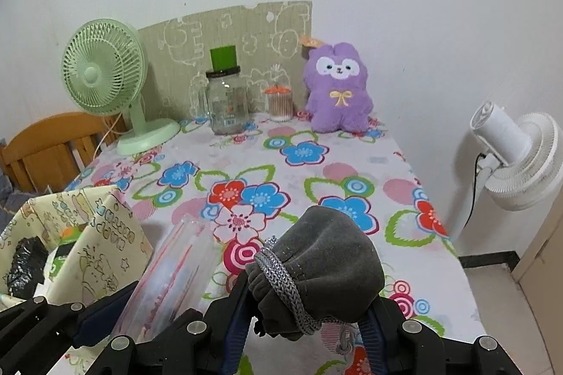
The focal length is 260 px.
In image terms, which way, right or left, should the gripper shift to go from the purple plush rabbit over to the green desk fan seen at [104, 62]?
left
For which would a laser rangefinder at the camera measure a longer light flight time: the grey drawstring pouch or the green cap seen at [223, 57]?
the green cap
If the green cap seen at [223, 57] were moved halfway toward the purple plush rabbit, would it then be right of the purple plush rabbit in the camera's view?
no
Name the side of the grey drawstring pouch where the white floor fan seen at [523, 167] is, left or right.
right
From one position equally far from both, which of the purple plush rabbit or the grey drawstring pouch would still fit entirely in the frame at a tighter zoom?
the grey drawstring pouch
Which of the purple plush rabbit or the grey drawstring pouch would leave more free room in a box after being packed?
the grey drawstring pouch
